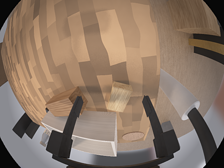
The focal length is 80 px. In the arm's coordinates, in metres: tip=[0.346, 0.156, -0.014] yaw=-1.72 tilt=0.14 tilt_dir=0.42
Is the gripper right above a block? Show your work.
Block: at (119, 96)
Going straight down, the gripper lands at: (113, 97)
Gap right in the image ≈ 0.011 m
Gap up in the image ≈ 0.001 m
Image right, in the arm's axes = (cos(yaw), sin(yaw)) = (cos(-1.72), sin(-1.72)) = (-0.149, -0.989)
Image up, in the arm's axes = (-sin(yaw), cos(yaw)) = (0.989, -0.149)
Move = gap right * image right + gap up * image up = 0.011 * (-0.149, -0.989) + 0.001 * (0.989, -0.149) = (-0.001, -0.011) m
Goal = tip + move = (0.346, 0.156) + (-0.001, -0.011) = (0.345, 0.145) m
Length of the move = sqrt((-0.001)^2 + (-0.011)^2) = 0.011 m
Lined up (within 0.02 m)? 0.011 < 0.02, so yes
